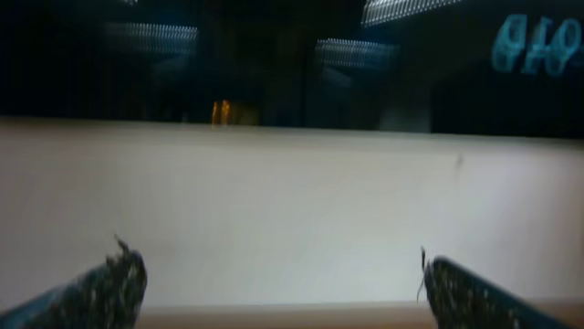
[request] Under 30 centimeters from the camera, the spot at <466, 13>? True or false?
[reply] false
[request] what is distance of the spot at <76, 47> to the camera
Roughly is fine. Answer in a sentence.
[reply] Judging by eye, the spot at <76, 47> is 61 centimeters from the camera.
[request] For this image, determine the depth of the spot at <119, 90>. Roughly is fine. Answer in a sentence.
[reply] The spot at <119, 90> sits 62 centimeters from the camera.
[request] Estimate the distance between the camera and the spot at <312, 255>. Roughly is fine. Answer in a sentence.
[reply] Measured from the camera, the spot at <312, 255> is 65 centimeters away.
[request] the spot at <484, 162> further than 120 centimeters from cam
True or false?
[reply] false
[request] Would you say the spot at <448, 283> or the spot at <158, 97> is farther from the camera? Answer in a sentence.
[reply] Checking the spot at <448, 283> against the spot at <158, 97>, the farther from the camera turns out to be the spot at <158, 97>.
